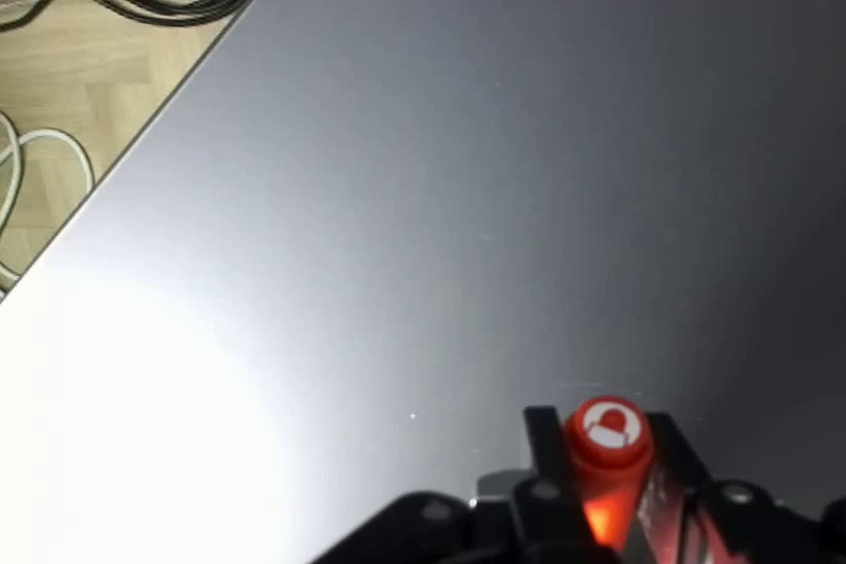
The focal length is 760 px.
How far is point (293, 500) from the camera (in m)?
0.258
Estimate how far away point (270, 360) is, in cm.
23.9
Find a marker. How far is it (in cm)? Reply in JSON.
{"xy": [609, 457], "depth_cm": 15.2}
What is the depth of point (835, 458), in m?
0.225
